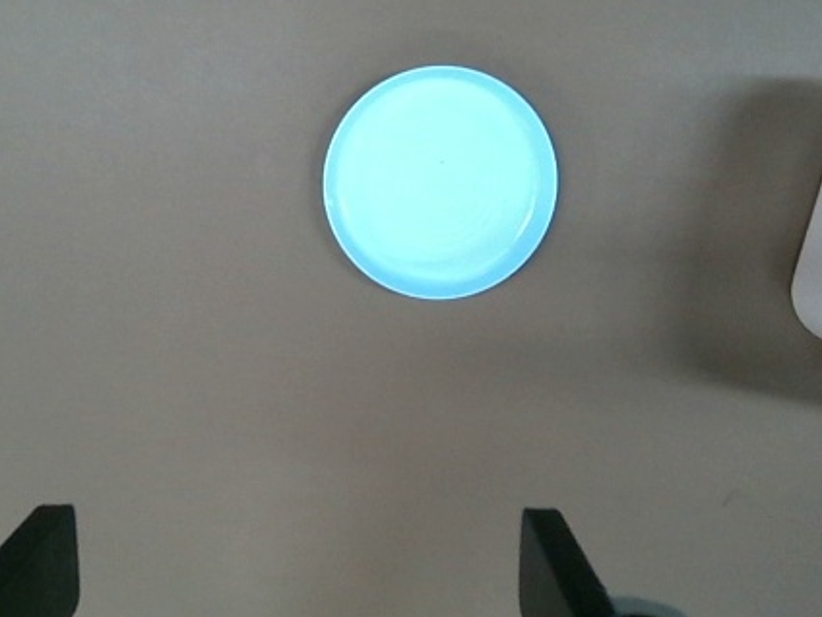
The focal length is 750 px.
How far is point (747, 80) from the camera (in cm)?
59.1
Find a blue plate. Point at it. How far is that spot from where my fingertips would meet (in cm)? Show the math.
Where the fingertips would meet: pixel (298, 550), depth ≈ 16.4 cm
Blue plate: pixel (441, 175), depth ≈ 61.0 cm
Ahead = object depth − fingertip depth = 61.0 − 16.4 = 44.6 cm
Right of the fingertips ≈ 8.8 cm
Down from the fingertips ≈ -13.6 cm
Total distance = √(ahead² + right² + down²) = √(44.6² + 8.8² + (-13.6)²) = 47.5 cm
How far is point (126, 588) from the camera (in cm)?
69.4
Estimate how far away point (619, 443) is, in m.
0.648
